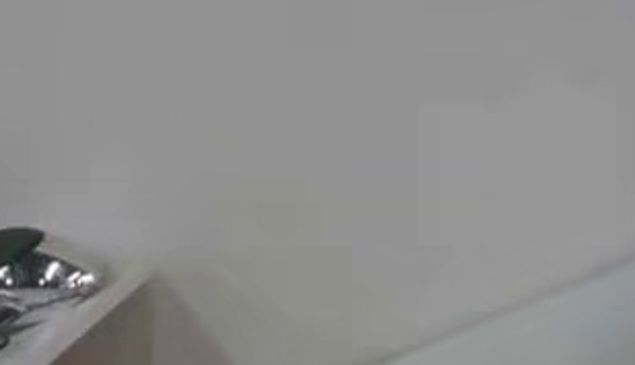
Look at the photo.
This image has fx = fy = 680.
Between the spot at (87, 178) and the spot at (508, 330), the one closer to the camera is the spot at (508, 330).
The distance between the lens and the spot at (40, 242) is 28.4 inches.
The spot at (415, 27) lies at roughly 27.0 inches from the camera.
